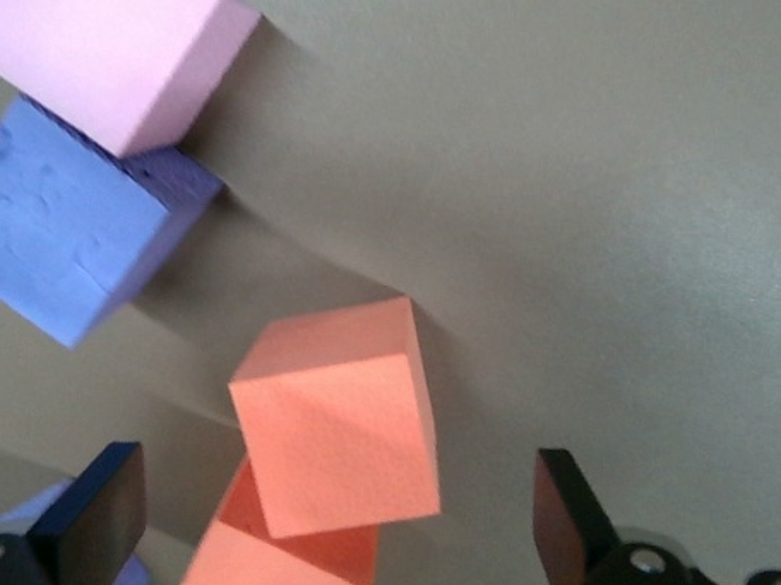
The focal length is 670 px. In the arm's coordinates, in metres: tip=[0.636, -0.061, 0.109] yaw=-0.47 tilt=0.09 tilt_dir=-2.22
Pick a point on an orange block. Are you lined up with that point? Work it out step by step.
Orange block: pixel (329, 387)
Where the gripper would land: (353, 392)
Offset right in the picture ≈ -0.008 m
Offset up in the picture ≈ 0.002 m
Picture right, in the arm's axes = (cos(yaw), sin(yaw)) = (cos(-0.47), sin(-0.47)) = (0.892, -0.453)
Picture up, in the arm's axes = (-sin(yaw), cos(yaw)) = (0.453, 0.892)
Move = offset right × picture right + offset up × picture up = -0.008 × (0.892, -0.453) + 0.002 × (0.453, 0.892) = (-0.006, 0.005) m
New position = tip + move = (0.636, -0.061) + (-0.006, 0.005) = (0.630, -0.056) m
Length of the move = √((-0.006)² + 0.005²) = 0.008 m
Lined up (within 0.02 m)? 0.008 < 0.02, so yes
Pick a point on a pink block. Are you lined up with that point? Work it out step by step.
Pink block: pixel (93, 19)
Where the gripper would land: (353, 392)
Offset right in the picture ≈ -0.074 m
Offset up in the picture ≈ 0.119 m
Picture right, in the arm's axes = (cos(yaw), sin(yaw)) = (cos(-0.47), sin(-0.47)) = (0.892, -0.453)
Picture up, in the arm's axes = (-sin(yaw), cos(yaw)) = (0.453, 0.892)
Move = offset right × picture right + offset up × picture up = -0.074 × (0.892, -0.453) + 0.119 × (0.453, 0.892) = (-0.012, 0.140) m
New position = tip + move = (0.636, -0.061) + (-0.012, 0.140) = (0.624, 0.079) m
Length of the move = √((-0.012)² + 0.140²) = 0.141 m
Lined up (within 0.02 m)? 0.141 ≥ 0.02, so no
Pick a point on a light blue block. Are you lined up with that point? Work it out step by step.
Light blue block: pixel (62, 228)
Where the gripper would land: (353, 392)
Offset right in the picture ≈ -0.091 m
Offset up in the picture ≈ 0.056 m
Picture right, in the arm's axes = (cos(yaw), sin(yaw)) = (cos(-0.47), sin(-0.47)) = (0.892, -0.453)
Picture up, in the arm's axes = (-sin(yaw), cos(yaw)) = (0.453, 0.892)
Move = offset right × picture right + offset up × picture up = -0.091 × (0.892, -0.453) + 0.056 × (0.453, 0.892) = (-0.056, 0.091) m
New position = tip + move = (0.636, -0.061) + (-0.056, 0.091) = (0.580, 0.030) m
Length of the move = √((-0.056)² + 0.091²) = 0.107 m
Lined up (within 0.02 m)? 0.107 ≥ 0.02, so no
